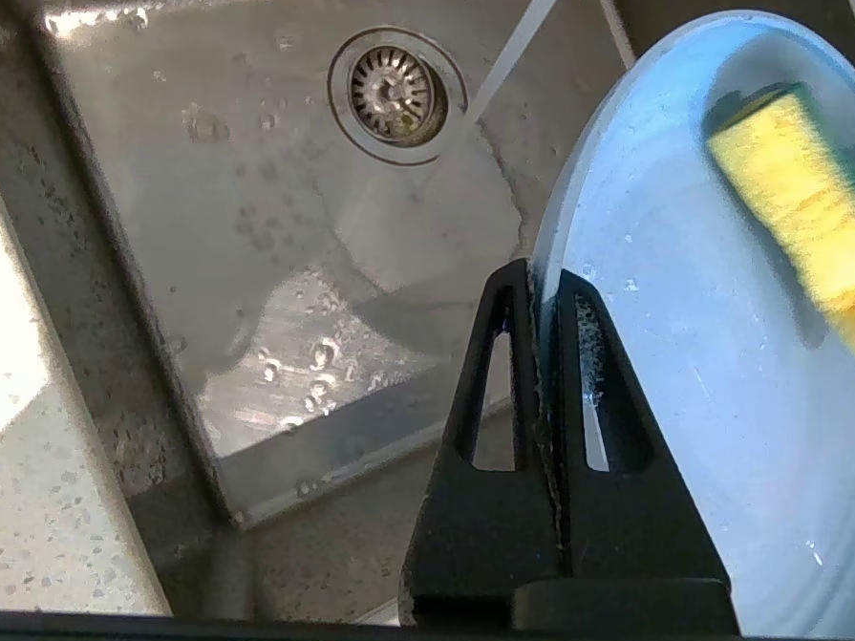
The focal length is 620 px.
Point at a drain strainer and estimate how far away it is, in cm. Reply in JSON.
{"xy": [393, 77], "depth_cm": 50.4}
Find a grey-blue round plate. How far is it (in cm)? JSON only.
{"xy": [809, 443], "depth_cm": 20.6}
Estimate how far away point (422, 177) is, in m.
0.499
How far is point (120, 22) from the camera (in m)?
0.425
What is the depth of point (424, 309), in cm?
48.2
